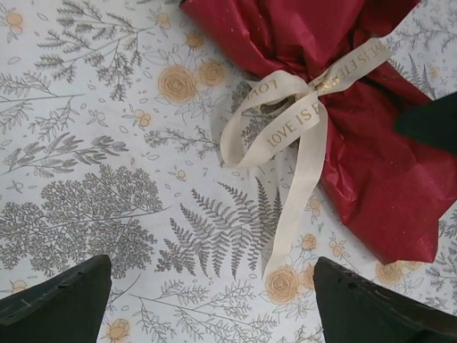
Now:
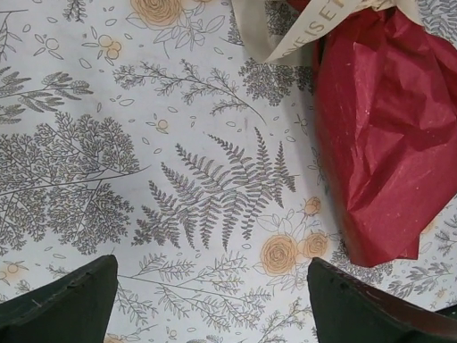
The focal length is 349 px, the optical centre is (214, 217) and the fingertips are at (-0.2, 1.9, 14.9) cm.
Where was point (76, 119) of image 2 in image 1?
[114, 169]
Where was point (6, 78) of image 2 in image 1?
[66, 140]
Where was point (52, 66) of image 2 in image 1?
[99, 132]
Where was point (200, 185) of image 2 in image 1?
[211, 222]
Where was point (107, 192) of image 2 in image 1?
[136, 227]
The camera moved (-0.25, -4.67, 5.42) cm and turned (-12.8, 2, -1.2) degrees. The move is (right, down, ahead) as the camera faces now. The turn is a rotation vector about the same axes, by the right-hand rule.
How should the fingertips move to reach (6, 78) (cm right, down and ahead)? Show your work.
Match in image 1: (66, 140)
Lens distortion: small
With the camera's turn undone = (66, 140) rotated by (12.8, -2, 1.2) degrees = (41, 47)
Disparity in x = 41 - 6 = 35 px
Pixels from centre = 41 - 214 = -173 px
Depth = (focal length * move right - pixels from centre * move ahead) / disparity = (349 * (-0.25) - (-173) * 5.42) / 35 = (-87.25 - (-937.66)) / 35 = 850.41 / 35 = 24.3 cm
Right of the camera: about -14.7 cm
Down from the camera: about -9.8 cm
Offset = (right, down, depth) - fingertips = (-14.7, -9.8, 24.3) - (-0.2, 1.9, 14.9) = (-14.5, -11.7, 9.4) cm
Between the fingers? no
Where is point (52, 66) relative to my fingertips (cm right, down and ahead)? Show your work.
Match in image 1: (99, 132)
Lens distortion: small
With the camera's turn undone = (99, 132) rotated by (12.8, -2, 1.2) degrees = (77, 38)
Disparity in y = 38 - 66 = -28 px
Pixels from centre = 38 - 217 = -179 px
Depth = (focal length * move down - pixels from centre * move ahead) / disparity = (349 * (-4.67) - (-179) * 5.42) / (-28) = (-1629.83 - (-970.18)) / (-28) = -659.65 / (-28) = 23.6 cm
Right of the camera: about -11.1 cm
Down from the camera: about -10.3 cm
Offset = (right, down, depth) - fingertips = (-11.1, -10.3, 23.6) - (-0.2, 1.9, 14.9) = (-10.9, -12.2, 8.7) cm
Between the fingers? no
